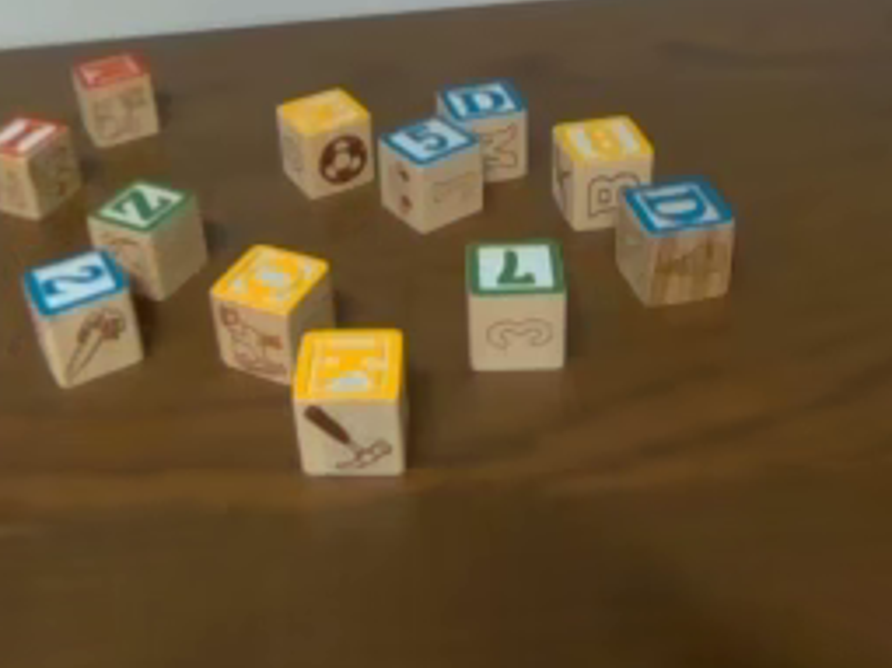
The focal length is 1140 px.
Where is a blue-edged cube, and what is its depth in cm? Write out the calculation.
Pixel: (676, 218)
Endpoints: (675, 180), (675, 302)
Size in the image = 302 - 180 = 122 px
True size: about 4.1 cm
Distance from the camera = focal length * true size / size in the image = 1140 * 4.1 / 122 = 38.3 cm
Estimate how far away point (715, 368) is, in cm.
35.6
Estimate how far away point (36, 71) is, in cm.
60.3
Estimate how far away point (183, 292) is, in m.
0.417
